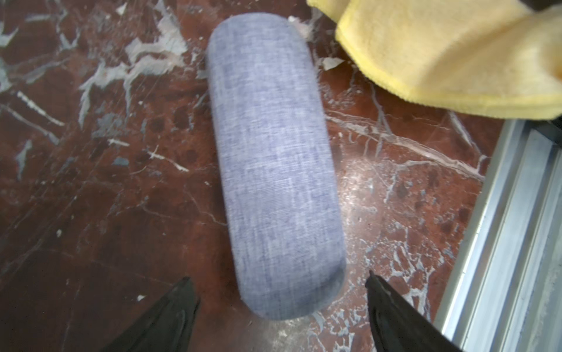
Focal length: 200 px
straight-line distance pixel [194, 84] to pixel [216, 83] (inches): 1.7
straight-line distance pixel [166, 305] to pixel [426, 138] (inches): 7.5
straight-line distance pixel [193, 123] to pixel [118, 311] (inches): 4.5
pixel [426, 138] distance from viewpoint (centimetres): 15.4
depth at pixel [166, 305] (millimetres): 75
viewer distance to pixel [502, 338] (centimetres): 14.2
